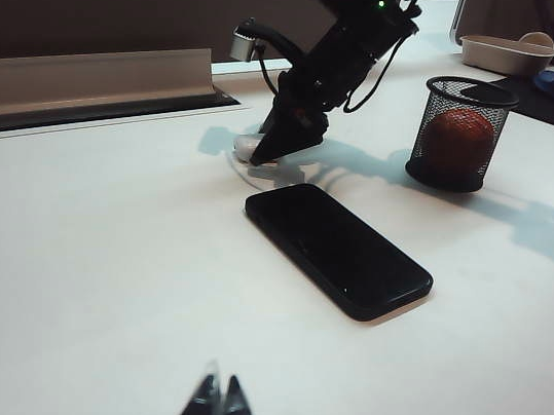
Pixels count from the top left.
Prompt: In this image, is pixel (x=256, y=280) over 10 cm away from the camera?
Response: Yes.

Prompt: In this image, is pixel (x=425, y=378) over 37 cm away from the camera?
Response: No.

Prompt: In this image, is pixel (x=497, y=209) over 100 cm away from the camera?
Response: No.

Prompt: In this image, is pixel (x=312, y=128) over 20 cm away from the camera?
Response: Yes.

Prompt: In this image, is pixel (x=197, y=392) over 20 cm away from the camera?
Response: Yes.

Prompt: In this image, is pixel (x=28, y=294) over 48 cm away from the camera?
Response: No.

